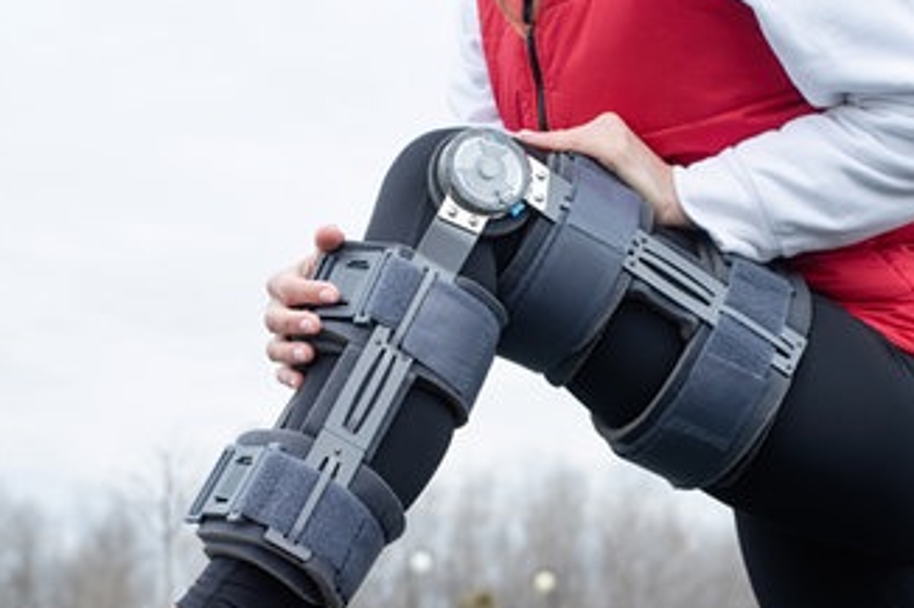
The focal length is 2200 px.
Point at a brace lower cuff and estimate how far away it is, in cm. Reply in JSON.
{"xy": [295, 516], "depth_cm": 147.6}
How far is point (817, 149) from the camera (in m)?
1.575
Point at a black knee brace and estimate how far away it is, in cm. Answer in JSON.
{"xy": [464, 332], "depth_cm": 151.7}
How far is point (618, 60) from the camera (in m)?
1.639
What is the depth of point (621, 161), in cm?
160.6
